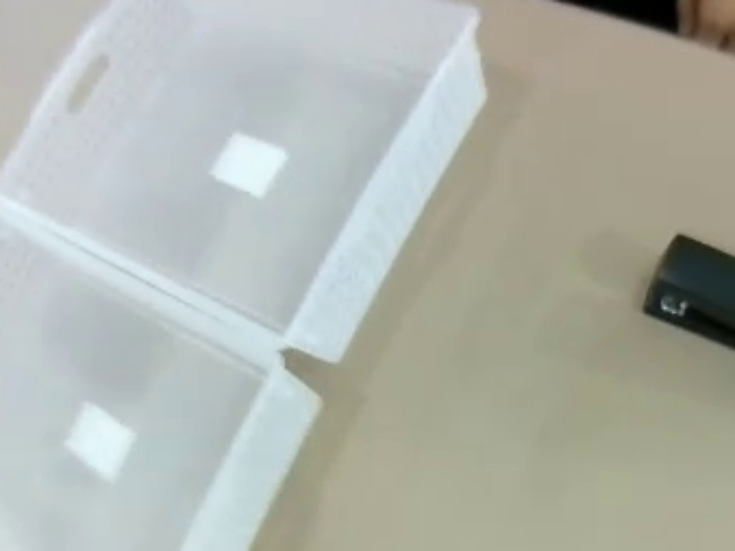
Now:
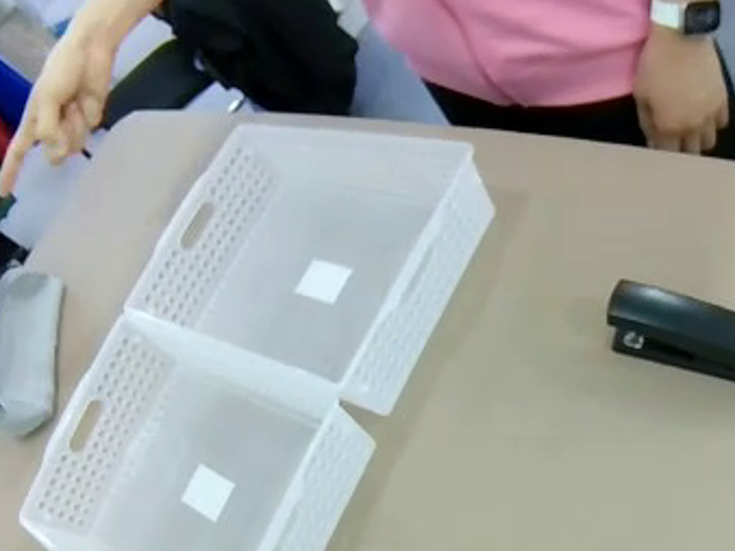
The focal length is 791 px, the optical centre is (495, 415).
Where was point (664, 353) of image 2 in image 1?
[711, 328]
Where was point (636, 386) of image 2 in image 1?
[670, 363]
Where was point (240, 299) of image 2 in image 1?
[139, 180]
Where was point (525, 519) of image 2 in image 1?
[520, 522]
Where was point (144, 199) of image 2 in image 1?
[25, 40]
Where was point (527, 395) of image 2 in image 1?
[525, 355]
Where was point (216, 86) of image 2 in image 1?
out of view
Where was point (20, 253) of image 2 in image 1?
out of view
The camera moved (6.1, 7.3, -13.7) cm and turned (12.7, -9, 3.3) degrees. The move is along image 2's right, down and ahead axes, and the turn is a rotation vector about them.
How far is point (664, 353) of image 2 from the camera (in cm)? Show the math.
Match in image 1: (711, 328)
Lens distortion: small
With the camera's turn undone = (711, 328) rotated by (-12.7, 9, -3.3) degrees = (851, 488)
Disparity in x = 851 − 664 = 187 px
Pixels from centre = 851 − 495 = 356 px
Depth = (focal length × move right − pixels from centre × move ahead) ÷ disparity = (791 × 6.1 − 356 × (-13.7)) ÷ 187 = (4825.1 − (-4877.2)) ÷ 187 = 9702.3 ÷ 187 = 51.9 cm
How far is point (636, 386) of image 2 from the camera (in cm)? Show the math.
Match in image 1: (670, 363)
Lens distortion: small
With the camera's turn undone = (670, 363) rotated by (-12.7, 9, -3.3) degrees = (811, 527)
Disparity in x = 811 − 636 = 175 px
Pixels from centre = 811 − 495 = 316 px
Depth = (focal length × move right − pixels from centre × move ahead) ÷ disparity = (791 × 6.1 − 316 × (-13.7)) ÷ 175 = (4825.1 − (-4329.2)) ÷ 175 = 9154.3 ÷ 175 = 52.3 cm
